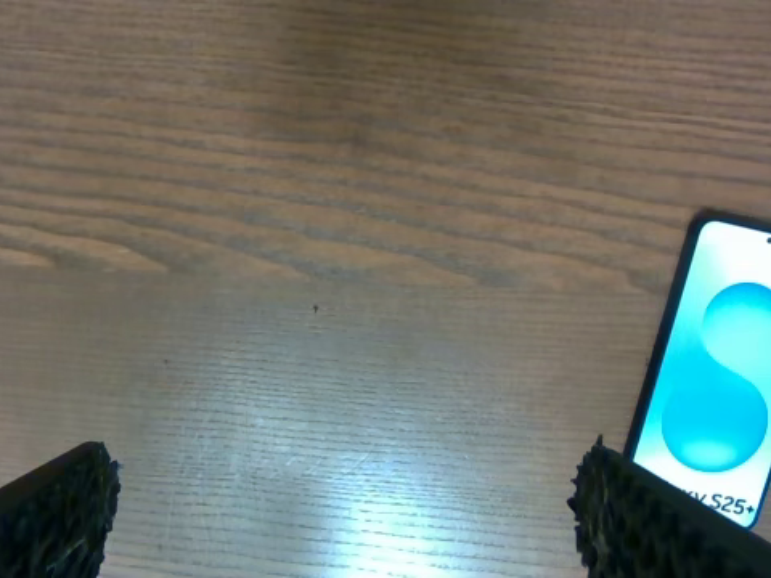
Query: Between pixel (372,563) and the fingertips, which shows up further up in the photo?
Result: In the photo, the fingertips appear further up.
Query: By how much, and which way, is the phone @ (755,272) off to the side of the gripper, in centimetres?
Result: The left/right displacement of the phone @ (755,272) relative to the tool tip is 20.7 cm to the right.
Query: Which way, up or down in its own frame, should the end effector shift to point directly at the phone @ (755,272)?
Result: In the end effector's frame, the vertical direction toward the phone @ (755,272) is down.
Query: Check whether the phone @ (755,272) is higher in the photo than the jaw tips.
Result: Yes.
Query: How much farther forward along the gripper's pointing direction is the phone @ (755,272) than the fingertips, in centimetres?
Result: The phone @ (755,272) lies ahead of the gripper tips, along the gripper axis, by 17.1 cm.
